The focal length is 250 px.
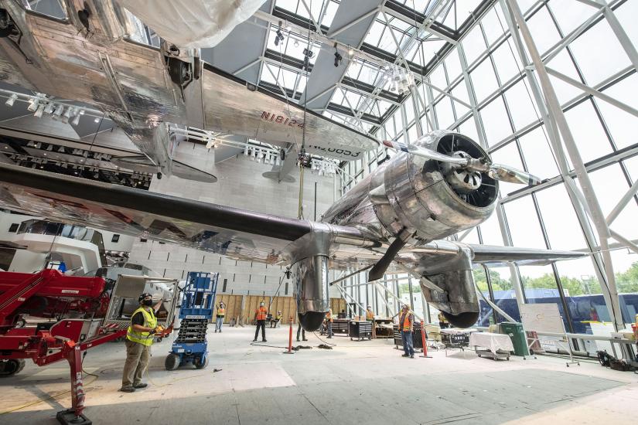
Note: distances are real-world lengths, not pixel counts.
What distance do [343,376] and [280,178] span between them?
19960mm

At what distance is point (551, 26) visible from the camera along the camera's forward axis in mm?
9930

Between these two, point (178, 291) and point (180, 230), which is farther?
point (178, 291)

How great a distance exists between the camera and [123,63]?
4.39 metres

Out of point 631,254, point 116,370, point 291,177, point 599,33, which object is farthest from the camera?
point 291,177

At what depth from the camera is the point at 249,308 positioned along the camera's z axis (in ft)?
67.8

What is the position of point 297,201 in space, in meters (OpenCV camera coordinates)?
(-2.08, -1.08, 24.28)

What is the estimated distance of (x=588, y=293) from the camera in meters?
8.77

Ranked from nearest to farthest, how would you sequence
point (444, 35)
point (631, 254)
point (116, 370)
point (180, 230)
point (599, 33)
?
point (180, 230) → point (116, 370) → point (631, 254) → point (599, 33) → point (444, 35)

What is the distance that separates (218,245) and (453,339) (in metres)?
10.7

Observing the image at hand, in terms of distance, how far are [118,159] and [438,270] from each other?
1145 centimetres

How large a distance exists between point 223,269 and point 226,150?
1049 cm

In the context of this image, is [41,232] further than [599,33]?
Yes

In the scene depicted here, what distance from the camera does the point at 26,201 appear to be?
3.54 m

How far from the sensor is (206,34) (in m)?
2.59

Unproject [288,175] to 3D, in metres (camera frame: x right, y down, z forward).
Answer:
(-2.86, -3.56, 24.05)

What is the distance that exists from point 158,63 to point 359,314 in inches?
816

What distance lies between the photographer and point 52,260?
15.6 metres

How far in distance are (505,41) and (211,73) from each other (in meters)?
13.9

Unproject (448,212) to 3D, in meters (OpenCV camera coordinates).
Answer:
(1.72, -0.01, 3.37)

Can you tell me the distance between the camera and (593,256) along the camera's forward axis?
8078 millimetres

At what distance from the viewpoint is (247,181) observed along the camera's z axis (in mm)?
23766

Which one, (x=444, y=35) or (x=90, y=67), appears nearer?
(x=90, y=67)
